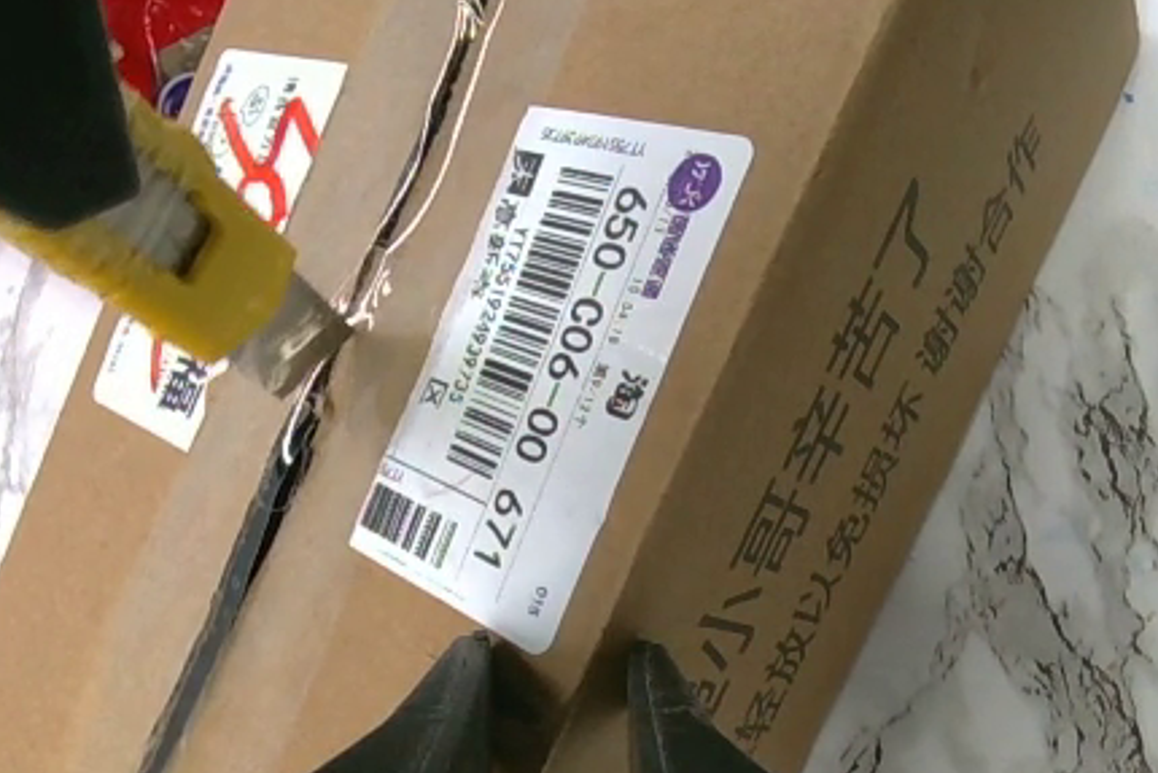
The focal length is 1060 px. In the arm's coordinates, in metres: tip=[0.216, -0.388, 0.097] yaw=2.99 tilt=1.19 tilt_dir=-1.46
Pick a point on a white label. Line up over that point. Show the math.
White label: at (486, 507)
Where the gripper would land: (565, 668)
Error right in the picture ≈ -0.009 m
Error up in the picture ≈ 0.023 m
Picture right, in the arm's axes = (cos(yaw), sin(yaw)) = (cos(2.99), sin(2.99)) = (-0.989, 0.151)
Picture up, in the arm's axes = (-sin(yaw), cos(yaw)) = (-0.151, -0.989)
Move = error right × picture right + error up × picture up = -0.009 × (-0.989, 0.151) + 0.023 × (-0.151, -0.989) = (0.005, -0.024) m
New position = tip + move = (0.216, -0.388) + (0.005, -0.024) = (0.221, -0.412) m
Length of the move = √(0.005² + (-0.024)²) = 0.025 m
Lined up before moving (within 0.02 m)? 0.025 ≥ 0.02, so no
